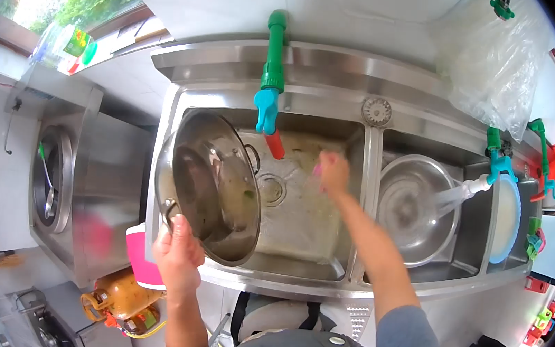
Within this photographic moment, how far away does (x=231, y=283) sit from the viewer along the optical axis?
49.9 centimetres

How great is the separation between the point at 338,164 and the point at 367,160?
109 millimetres

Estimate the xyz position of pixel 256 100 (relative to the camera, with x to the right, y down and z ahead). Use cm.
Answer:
(-2.8, -10.2, 28.2)

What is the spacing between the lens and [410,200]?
25.52 inches

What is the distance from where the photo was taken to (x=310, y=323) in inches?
15.19

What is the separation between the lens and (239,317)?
0.492m

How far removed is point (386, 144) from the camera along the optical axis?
0.658 meters

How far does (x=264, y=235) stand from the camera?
0.704m

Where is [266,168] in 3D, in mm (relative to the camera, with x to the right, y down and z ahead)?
(-38, -18, 711)

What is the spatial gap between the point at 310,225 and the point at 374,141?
0.337 m

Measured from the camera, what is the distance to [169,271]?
221 millimetres

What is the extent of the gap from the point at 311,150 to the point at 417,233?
1.624ft

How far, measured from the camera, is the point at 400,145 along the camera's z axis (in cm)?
63.8

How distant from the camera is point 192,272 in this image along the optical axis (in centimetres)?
24.1

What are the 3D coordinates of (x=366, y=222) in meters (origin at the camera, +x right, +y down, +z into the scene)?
(0.172, 0.094, 0.378)
